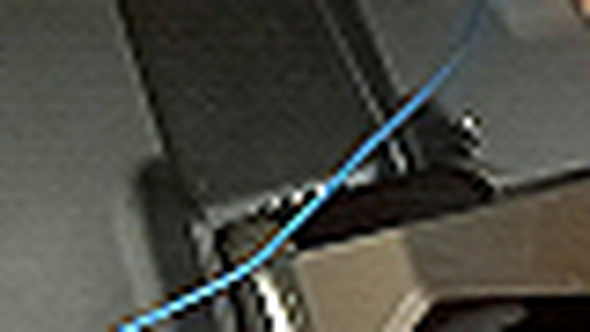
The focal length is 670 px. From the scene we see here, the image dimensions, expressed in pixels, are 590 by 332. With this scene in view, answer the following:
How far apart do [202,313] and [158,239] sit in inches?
2.06

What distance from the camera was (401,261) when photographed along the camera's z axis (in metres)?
0.272

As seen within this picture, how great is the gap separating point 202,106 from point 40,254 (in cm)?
15.8

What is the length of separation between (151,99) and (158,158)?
0.211 ft

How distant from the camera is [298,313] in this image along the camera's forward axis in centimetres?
32.9

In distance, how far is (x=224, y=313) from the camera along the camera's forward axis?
1.209 ft

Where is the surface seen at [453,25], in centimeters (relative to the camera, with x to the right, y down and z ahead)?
(12.9, -11.6, 55.7)

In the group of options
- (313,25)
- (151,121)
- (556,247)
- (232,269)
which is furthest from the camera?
(313,25)

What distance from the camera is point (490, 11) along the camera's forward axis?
0.576 metres

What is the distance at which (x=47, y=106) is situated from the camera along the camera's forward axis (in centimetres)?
41.1

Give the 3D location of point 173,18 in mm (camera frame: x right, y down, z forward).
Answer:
(-94, -113, 502)

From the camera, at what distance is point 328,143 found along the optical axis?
0.506 meters

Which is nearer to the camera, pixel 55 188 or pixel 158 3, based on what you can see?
pixel 55 188

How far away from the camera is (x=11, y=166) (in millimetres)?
394

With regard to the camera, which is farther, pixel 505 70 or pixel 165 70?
pixel 505 70

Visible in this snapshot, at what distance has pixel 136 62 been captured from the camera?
1.435 ft

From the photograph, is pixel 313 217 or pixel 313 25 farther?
pixel 313 25

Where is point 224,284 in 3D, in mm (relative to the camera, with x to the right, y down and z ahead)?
(-36, 60, 343)

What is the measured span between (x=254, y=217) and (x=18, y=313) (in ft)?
0.475

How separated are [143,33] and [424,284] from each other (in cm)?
31.1

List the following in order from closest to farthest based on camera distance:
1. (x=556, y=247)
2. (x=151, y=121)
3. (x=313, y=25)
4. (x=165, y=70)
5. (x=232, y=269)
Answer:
(x=556, y=247) < (x=232, y=269) < (x=151, y=121) < (x=165, y=70) < (x=313, y=25)

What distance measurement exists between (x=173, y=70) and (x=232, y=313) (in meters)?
0.197

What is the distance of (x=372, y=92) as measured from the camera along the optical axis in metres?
0.530
